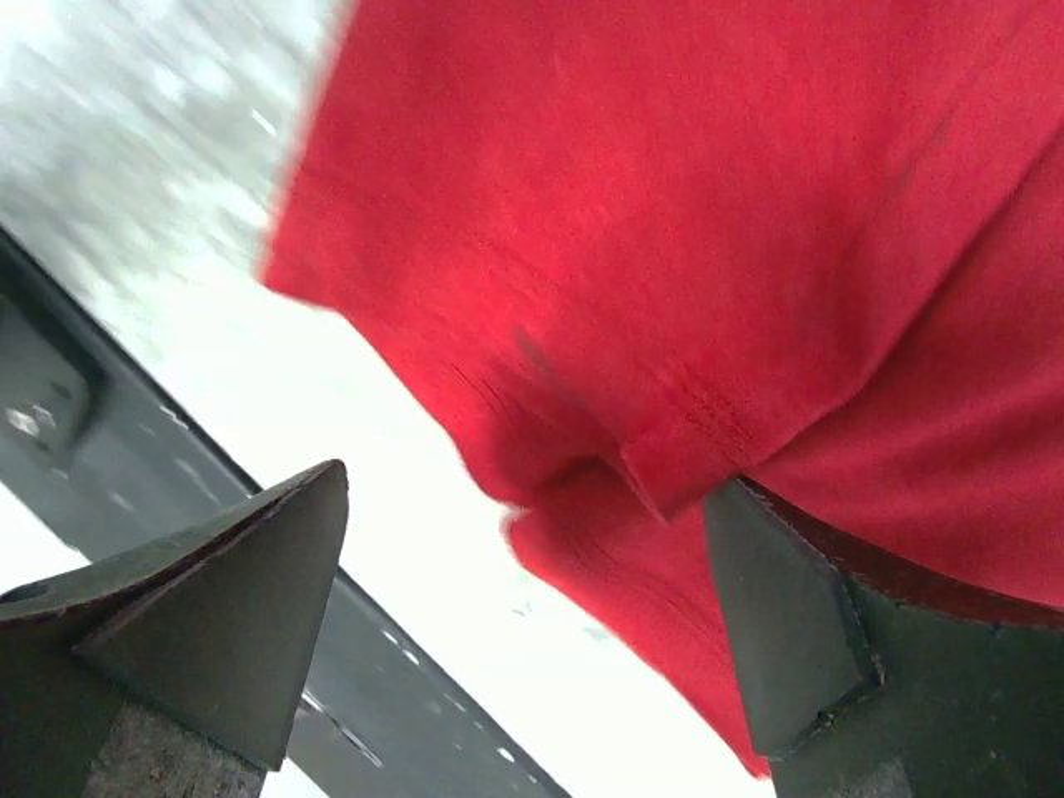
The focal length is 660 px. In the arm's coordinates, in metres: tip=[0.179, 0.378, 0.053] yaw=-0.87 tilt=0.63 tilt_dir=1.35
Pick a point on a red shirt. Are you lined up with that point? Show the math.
Red shirt: pixel (667, 248)
Going straight down, the gripper lands at: (569, 428)
Offset right in the image ≈ 0.022 m
Offset up in the image ≈ 0.048 m
Image right, in the arm's axes = (cos(yaw), sin(yaw)) = (cos(-0.87), sin(-0.87)) = (0.645, -0.764)
Image up, in the arm's axes = (-sin(yaw), cos(yaw)) = (0.764, 0.645)
Move = offset right * image right + offset up * image up = 0.022 * (0.645, -0.764) + 0.048 * (0.764, 0.645) = (0.051, 0.014) m
New position = tip + move = (0.179, 0.378) + (0.051, 0.014) = (0.230, 0.392) m
Length of the move = sqrt(0.051^2 + 0.014^2) = 0.053 m
Lined up (within 0.02 m)? 0.053 >= 0.02, so no
